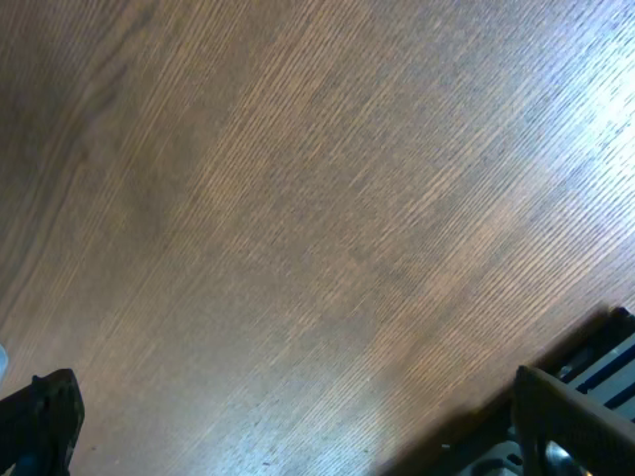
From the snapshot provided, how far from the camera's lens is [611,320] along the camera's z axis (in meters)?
0.27

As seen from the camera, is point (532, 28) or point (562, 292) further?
point (562, 292)

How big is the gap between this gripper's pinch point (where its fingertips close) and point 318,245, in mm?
181

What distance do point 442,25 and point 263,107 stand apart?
10.4 centimetres

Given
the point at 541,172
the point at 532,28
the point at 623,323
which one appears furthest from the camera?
the point at 623,323

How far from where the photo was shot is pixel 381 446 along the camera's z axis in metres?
0.32

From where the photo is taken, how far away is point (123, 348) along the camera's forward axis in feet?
1.04

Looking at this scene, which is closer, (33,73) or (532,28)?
(532,28)

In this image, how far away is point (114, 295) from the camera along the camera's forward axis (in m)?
0.30

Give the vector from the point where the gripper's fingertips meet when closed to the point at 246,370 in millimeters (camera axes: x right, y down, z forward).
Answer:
(-45, 63, 218)

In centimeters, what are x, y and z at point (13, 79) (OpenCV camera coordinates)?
(-19.0, -9.9, 25.3)

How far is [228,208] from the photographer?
27.0cm

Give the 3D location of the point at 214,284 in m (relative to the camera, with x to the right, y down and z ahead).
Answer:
(-0.071, 0.032, 0.290)

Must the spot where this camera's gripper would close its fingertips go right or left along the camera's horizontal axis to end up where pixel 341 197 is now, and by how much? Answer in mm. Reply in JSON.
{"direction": "right", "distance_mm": 21}

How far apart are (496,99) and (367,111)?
68 mm

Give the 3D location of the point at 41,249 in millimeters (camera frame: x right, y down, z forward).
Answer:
(-199, 8, 294)

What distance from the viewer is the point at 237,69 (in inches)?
9.47

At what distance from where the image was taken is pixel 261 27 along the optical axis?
0.760 feet

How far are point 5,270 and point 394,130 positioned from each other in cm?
29.5

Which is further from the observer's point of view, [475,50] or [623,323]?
[623,323]

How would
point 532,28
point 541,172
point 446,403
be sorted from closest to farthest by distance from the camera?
point 532,28 < point 541,172 < point 446,403

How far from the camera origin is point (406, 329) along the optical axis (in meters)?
0.29

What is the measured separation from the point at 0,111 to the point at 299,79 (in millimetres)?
196

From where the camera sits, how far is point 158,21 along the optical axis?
0.770 feet

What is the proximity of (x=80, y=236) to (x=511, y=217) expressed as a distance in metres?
0.28

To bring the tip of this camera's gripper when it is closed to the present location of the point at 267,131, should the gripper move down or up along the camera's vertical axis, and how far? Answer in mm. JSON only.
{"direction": "up", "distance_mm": 97}

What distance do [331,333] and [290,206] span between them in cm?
9.3
